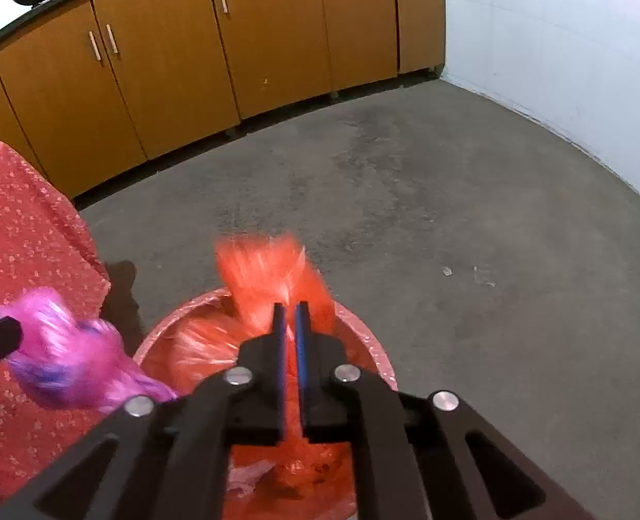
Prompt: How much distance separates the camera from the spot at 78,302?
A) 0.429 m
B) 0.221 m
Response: A

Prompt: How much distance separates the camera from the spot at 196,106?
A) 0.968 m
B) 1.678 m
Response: A

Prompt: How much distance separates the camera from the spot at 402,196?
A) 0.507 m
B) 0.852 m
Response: B

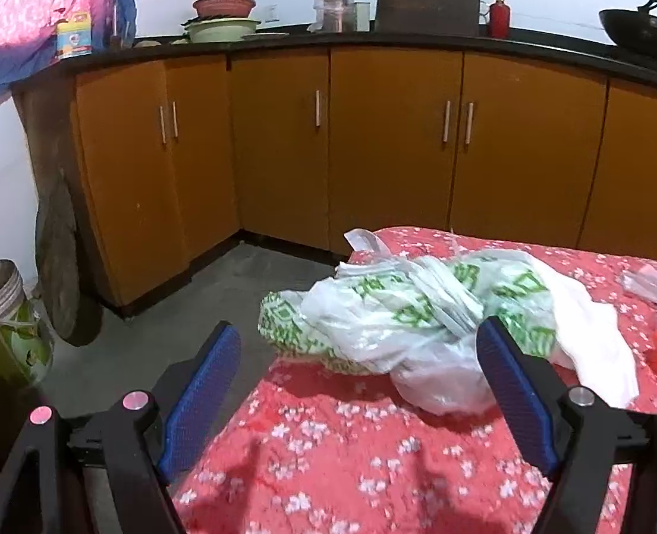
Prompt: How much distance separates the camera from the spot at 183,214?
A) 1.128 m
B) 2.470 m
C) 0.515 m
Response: A

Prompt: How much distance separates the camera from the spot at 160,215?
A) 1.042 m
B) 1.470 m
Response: A

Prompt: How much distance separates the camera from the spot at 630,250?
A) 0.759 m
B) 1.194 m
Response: A

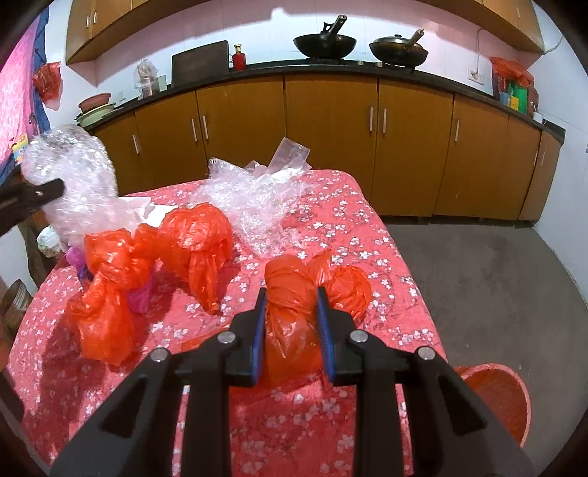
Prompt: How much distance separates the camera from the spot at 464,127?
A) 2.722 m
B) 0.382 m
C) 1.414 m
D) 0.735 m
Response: D

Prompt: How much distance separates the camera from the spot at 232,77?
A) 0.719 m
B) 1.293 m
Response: A

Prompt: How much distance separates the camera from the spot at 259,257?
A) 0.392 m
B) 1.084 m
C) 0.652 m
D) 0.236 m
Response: D

